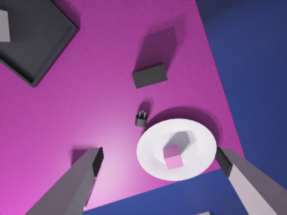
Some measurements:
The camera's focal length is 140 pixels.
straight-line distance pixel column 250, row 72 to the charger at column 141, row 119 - 99cm
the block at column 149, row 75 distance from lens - 29cm
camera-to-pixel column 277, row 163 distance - 128cm
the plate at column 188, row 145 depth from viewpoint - 41cm
